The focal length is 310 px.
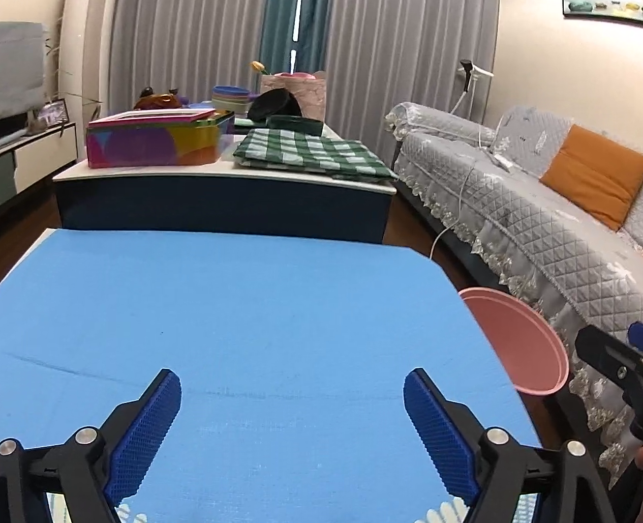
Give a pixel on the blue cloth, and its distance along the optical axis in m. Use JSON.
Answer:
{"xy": [242, 301], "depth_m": 0.351}

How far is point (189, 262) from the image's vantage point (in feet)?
1.316

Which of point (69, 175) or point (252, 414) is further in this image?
point (69, 175)

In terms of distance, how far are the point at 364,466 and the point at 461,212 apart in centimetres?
109.3

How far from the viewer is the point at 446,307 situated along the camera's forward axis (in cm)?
40.8

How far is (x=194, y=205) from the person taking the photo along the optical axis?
1.483 feet

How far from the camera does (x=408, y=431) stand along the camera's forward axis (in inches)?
9.43

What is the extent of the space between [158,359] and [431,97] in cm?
252.5

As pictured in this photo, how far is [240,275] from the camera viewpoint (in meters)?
0.394

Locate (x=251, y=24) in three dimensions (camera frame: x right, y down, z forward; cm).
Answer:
(-42.9, -165.6, 167.4)

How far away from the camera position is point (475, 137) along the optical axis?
1.725 meters

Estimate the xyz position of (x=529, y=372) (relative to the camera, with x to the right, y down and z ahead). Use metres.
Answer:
(0.407, 0.200, 0.479)

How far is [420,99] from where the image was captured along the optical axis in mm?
2112

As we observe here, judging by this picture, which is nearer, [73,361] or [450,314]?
[73,361]

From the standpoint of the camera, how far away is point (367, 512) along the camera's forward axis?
172 mm

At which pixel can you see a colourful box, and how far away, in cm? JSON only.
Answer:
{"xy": [155, 140], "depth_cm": 42.2}

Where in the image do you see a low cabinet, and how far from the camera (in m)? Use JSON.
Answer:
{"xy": [221, 199], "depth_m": 0.455}

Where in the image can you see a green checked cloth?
[313, 154]

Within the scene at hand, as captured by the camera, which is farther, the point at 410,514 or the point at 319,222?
the point at 319,222

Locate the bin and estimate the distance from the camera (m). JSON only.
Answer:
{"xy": [521, 341], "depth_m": 0.514}

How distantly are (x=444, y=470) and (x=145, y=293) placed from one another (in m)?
0.360

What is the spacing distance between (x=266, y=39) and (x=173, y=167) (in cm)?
189.8
